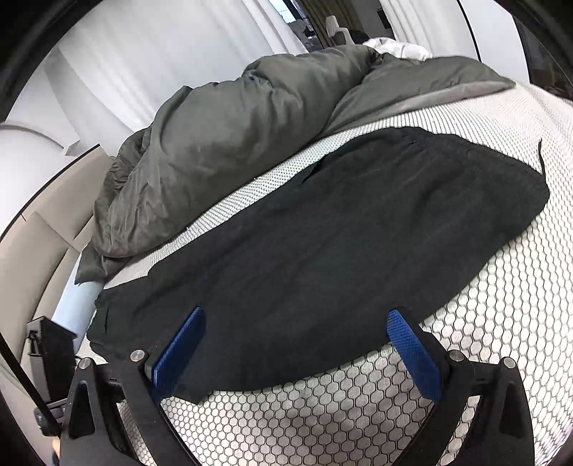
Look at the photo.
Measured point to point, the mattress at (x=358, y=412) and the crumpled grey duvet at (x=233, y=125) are 495 mm apart.
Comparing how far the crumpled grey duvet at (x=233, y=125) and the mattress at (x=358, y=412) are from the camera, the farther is the crumpled grey duvet.
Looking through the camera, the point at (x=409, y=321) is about 90 mm away.
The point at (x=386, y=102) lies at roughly 368 mm from the camera.
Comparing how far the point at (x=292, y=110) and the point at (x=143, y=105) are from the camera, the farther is the point at (x=143, y=105).
